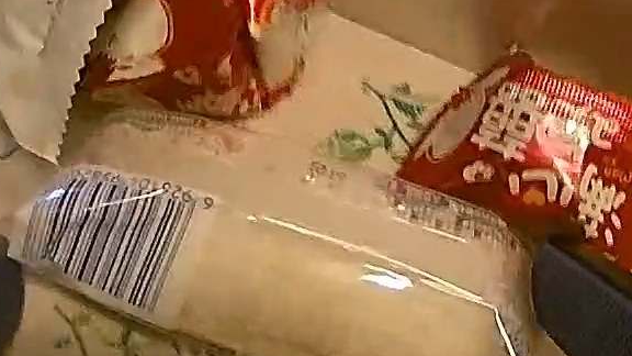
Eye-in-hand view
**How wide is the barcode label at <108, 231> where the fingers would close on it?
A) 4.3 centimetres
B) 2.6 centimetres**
B)

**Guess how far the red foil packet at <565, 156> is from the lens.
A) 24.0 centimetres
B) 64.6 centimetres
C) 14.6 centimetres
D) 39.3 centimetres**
C)

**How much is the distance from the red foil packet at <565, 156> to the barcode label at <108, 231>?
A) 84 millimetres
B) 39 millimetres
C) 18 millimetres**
A)

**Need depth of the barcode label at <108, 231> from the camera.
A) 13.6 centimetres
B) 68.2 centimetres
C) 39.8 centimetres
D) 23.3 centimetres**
A)

